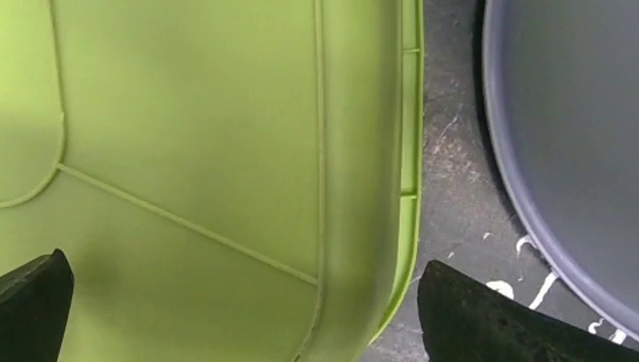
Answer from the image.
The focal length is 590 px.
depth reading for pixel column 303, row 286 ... 150 millimeters
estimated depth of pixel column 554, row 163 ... 220 millimeters
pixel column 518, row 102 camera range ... 217 millimeters
